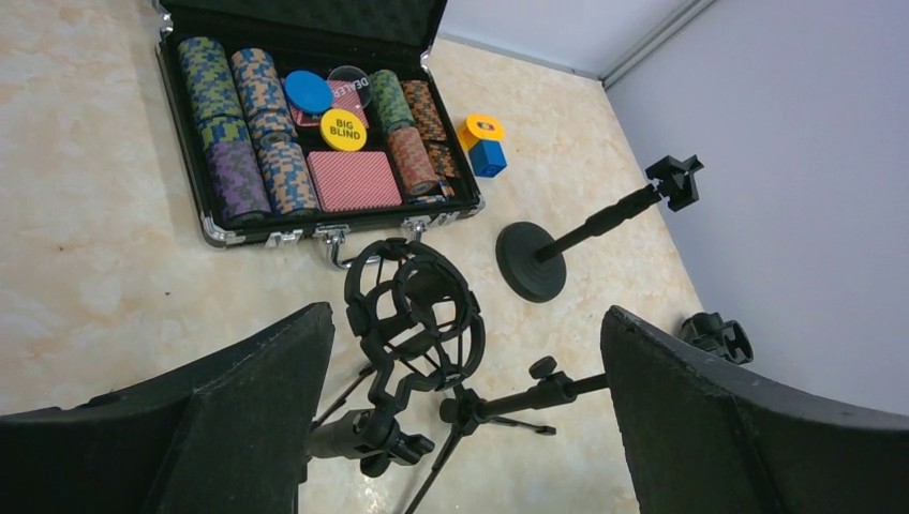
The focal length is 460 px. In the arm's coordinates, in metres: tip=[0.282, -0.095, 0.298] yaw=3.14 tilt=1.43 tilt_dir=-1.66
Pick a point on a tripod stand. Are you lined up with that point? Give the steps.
Tripod stand: pixel (465, 411)
Spot straight below the gripper: (265, 439)
Offset right in the picture ~ 0.164 m
Offset up in the picture ~ 0.035 m
Picture right, in the arm's axes = (cos(yaw), sin(yaw)) = (cos(3.14), sin(3.14)) = (-1.000, 0.002)
Picture up, in the arm's axes = (-sin(yaw), cos(yaw)) = (-0.002, -1.000)
Move = offset right * picture right + offset up * picture up = 0.164 * (-1.000, 0.002) + 0.035 * (-0.002, -1.000) = (-0.164, -0.035) m
Target = tip + move = (0.282, -0.095) + (-0.164, -0.035) = (0.118, -0.130) m
Length of the move = sqrt((-0.164)**2 + (-0.035)**2) = 0.168 m
Lined up (within 0.02 m)? 0.168 >= 0.02, so no
